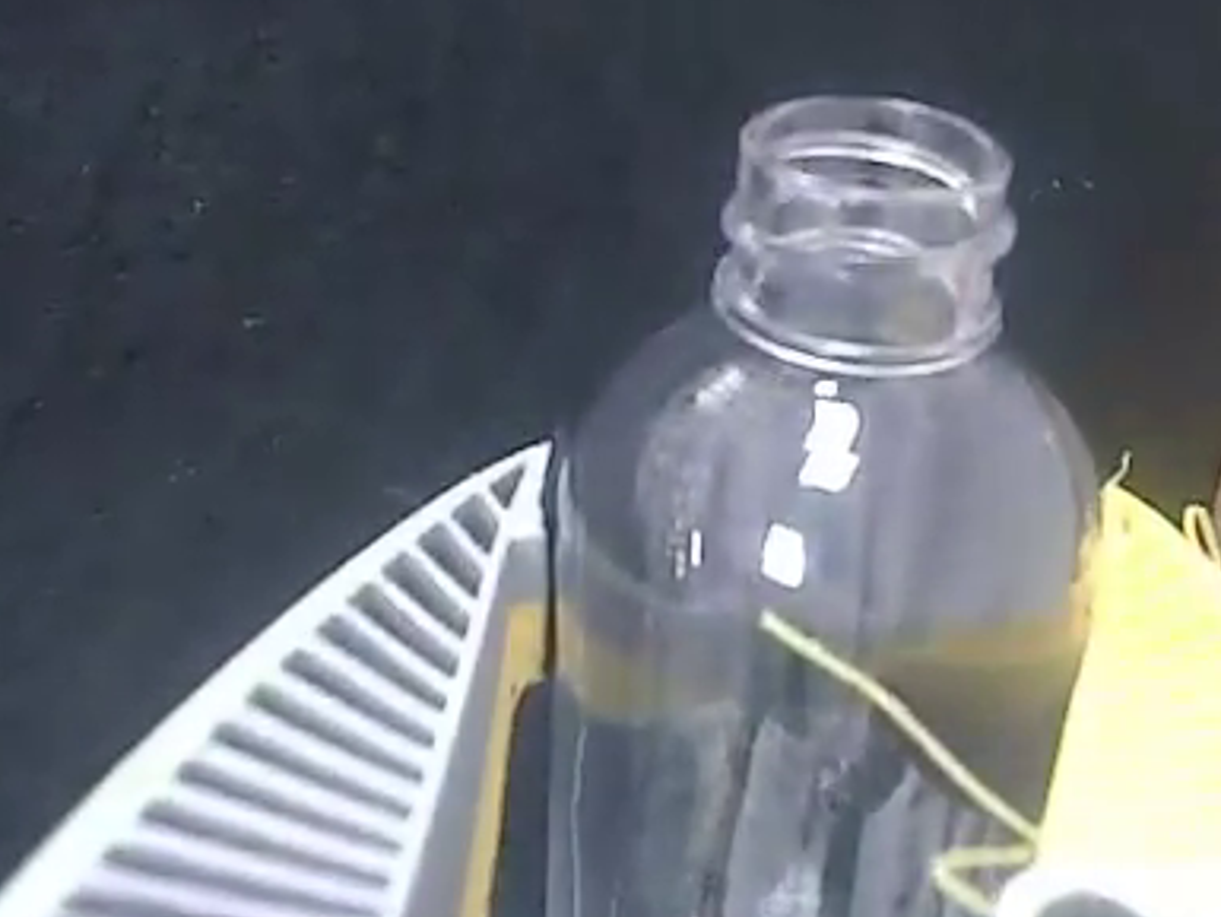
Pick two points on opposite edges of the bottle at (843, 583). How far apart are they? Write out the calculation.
True size ≈ 4.2 cm
Edge pixels: (555, 579), (1082, 588)
Apparent size = √((1082 − 555)² + (588 − 579)²) = 527 px
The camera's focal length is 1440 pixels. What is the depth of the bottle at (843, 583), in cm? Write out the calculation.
Distance from the camera = focal length × true size / apparent size = 1440 × 4.2 / 527 = 11.5 cm
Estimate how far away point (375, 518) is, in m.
0.199
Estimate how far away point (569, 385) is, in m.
0.212
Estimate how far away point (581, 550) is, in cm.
11.5
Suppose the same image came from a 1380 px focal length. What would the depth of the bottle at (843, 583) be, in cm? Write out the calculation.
Distance from the camera = focal length × true size / apparent size = 1380 × 4.2 / 527 = 11.0 cm
